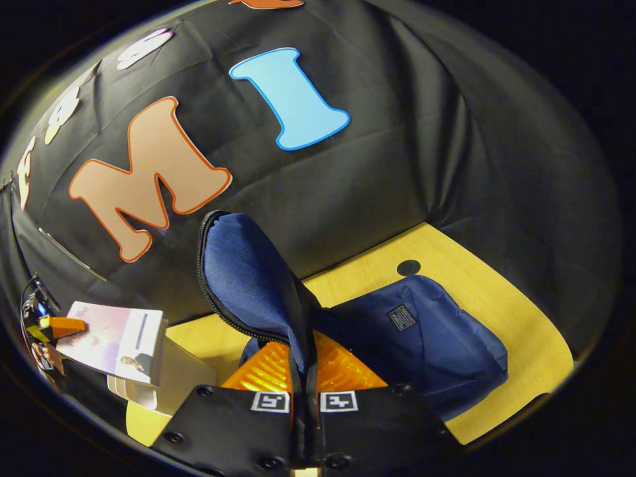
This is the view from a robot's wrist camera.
How far back from the lens is the spot at pixel (301, 216)?
A) 10.2 inches
B) 17.6 inches
C) 5.9 inches
Answer: B
what depth is the yellow table at (478, 279) at
A) 4.2 inches
B) 2.5 inches
C) 11.7 inches
D) 7.0 inches
Answer: C
Of the two, the spot at pixel (162, 287) and the white bookshelf rack at (177, 375), which is closest to the camera?
A) the spot at pixel (162, 287)
B) the white bookshelf rack at (177, 375)
Answer: B
What distance is the spot at pixel (395, 163) from the camera at?
A) 16.8 inches
B) 27.7 inches
Answer: A
What distance separates the spot at pixel (366, 229) from the camera?
A) 19.7 inches
B) 41.1 inches
C) 28.5 inches
D) 59.3 inches
Answer: A
Guess how far the spot at pixel (383, 214) is from the lens.
A) 19.2 inches
B) 8.8 inches
C) 4.0 inches
D) 1.8 inches
Answer: A
What's the depth to the spot at pixel (358, 182)?
A) 17.0 inches
B) 29.3 inches
Answer: A
